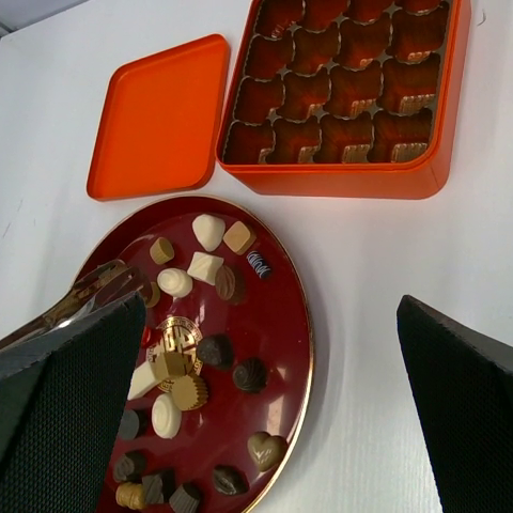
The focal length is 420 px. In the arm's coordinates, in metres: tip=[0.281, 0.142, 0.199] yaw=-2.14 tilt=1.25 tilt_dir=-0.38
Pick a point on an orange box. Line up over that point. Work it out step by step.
Orange box: at (343, 104)
Spot straight below the gripper: (396, 352)
Offset right in the picture ~ -0.019 m
Offset up in the picture ~ 0.200 m
Picture right, in the arm's axes = (cos(yaw), sin(yaw)) = (cos(-2.14), sin(-2.14)) = (-0.539, -0.842)
Picture up, in the arm's axes = (-sin(yaw), cos(yaw)) = (0.842, -0.539)
Move = offset right * picture right + offset up * picture up = -0.019 * (-0.539, -0.842) + 0.200 * (0.842, -0.539) = (0.179, -0.092) m
Goal = tip + move = (0.281, 0.142) + (0.179, -0.092) = (0.460, 0.050) m
Distance to move = sqrt(0.179**2 + (-0.092)**2) = 0.201 m
Already lined up (within 0.02 m)? 0.201 >= 0.02, so no
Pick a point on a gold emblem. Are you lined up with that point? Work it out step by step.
Gold emblem: at (182, 336)
Spot straight below the gripper: (396, 352)
Offset right in the picture ~ -0.196 m
Offset up in the picture ~ 0.022 m
Picture right, in the arm's axes = (cos(yaw), sin(yaw)) = (cos(-2.14), sin(-2.14)) = (-0.539, -0.842)
Picture up, in the arm's axes = (-sin(yaw), cos(yaw)) = (0.842, -0.539)
Move = offset right * picture right + offset up * picture up = -0.196 * (-0.539, -0.842) + 0.022 * (0.842, -0.539) = (0.124, 0.153) m
Goal = tip + move = (0.281, 0.142) + (0.124, 0.153) = (0.405, 0.295) m
Distance to move = sqrt(0.124**2 + 0.153**2) = 0.197 m
Lined up (within 0.02 m)? 0.197 >= 0.02, so no
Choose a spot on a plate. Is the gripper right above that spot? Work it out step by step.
Plate: at (267, 326)
Spot straight below the gripper: (396, 352)
Offset right in the picture ~ -0.104 m
Offset up in the picture ~ 0.026 m
Picture right, in the arm's axes = (cos(yaw), sin(yaw)) = (cos(-2.14), sin(-2.14)) = (-0.539, -0.842)
Picture up, in the arm's axes = (-sin(yaw), cos(yaw)) = (0.842, -0.539)
Move = offset right * picture right + offset up * picture up = -0.104 * (-0.539, -0.842) + 0.026 * (0.842, -0.539) = (0.078, 0.074) m
Goal = tip + move = (0.281, 0.142) + (0.078, 0.074) = (0.359, 0.216) m
Distance to move = sqrt(0.078**2 + 0.074**2) = 0.108 m
Lined up (within 0.02 m)? 0.108 >= 0.02, so no
